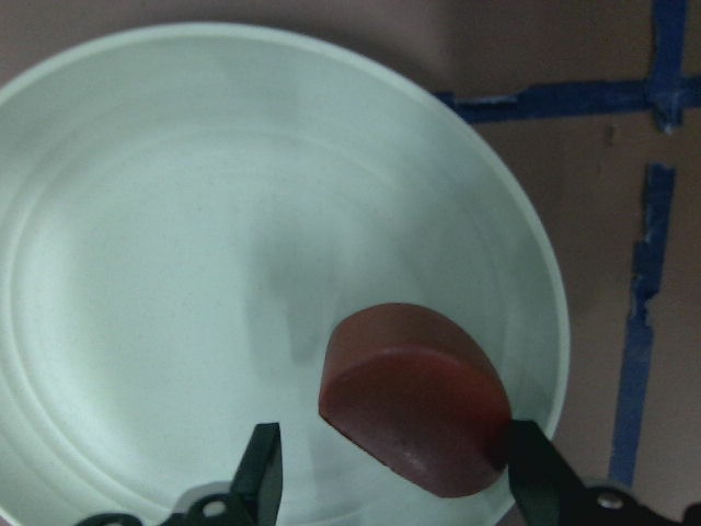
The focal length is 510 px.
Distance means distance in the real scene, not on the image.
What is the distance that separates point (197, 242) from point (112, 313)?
0.039 metres

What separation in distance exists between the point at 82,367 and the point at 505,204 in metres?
0.148

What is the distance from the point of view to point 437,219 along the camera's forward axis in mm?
152

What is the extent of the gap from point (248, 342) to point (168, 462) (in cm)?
5.9

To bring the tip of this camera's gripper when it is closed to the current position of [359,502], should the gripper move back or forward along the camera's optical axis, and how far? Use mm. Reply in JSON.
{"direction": "forward", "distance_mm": 28}

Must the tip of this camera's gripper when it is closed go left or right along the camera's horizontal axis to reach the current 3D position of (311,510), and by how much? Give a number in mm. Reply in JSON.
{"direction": "left", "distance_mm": 28}

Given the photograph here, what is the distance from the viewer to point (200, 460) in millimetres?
187

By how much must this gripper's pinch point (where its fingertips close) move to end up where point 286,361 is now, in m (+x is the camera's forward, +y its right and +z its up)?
(0.013, -0.035, 0.025)

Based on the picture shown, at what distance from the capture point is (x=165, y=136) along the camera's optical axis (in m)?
0.147

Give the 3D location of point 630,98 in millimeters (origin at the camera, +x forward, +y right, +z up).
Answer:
(150, 82, 49)

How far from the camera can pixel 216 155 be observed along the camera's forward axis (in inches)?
5.92

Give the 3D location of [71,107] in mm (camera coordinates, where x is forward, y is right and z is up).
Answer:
(136, -76, 42)

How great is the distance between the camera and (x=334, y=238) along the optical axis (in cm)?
15.9

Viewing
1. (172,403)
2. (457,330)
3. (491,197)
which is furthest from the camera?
(172,403)

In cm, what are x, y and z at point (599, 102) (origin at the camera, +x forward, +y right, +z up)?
(15.0, 7.3, 4.8)

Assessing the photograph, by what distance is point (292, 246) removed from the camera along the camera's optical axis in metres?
0.161

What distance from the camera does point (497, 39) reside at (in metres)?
0.145

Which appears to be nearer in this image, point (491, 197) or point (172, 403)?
point (491, 197)

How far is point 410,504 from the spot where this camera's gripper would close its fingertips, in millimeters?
38

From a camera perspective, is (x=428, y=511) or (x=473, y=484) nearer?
(x=473, y=484)

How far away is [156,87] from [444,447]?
0.127 meters

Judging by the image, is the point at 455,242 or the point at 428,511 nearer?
the point at 455,242

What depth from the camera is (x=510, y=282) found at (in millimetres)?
151

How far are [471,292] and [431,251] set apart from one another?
18 millimetres

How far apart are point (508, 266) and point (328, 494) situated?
11.0 centimetres

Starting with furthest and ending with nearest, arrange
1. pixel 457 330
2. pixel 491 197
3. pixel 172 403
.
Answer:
pixel 172 403 → pixel 457 330 → pixel 491 197

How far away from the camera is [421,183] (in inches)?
5.77
